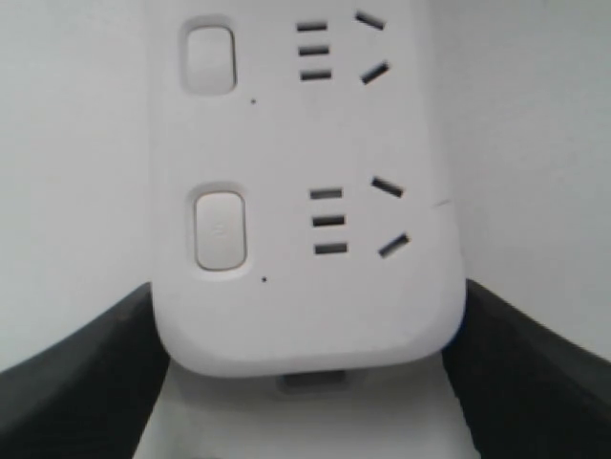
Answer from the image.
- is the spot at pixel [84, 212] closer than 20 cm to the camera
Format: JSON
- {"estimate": true}
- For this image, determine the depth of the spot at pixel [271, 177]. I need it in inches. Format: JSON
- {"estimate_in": 4.0}
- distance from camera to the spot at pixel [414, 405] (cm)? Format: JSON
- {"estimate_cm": 13.1}
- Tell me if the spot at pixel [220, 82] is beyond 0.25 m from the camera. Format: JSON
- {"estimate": false}
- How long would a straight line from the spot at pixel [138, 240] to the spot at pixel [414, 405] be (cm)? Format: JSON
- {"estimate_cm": 9.1}
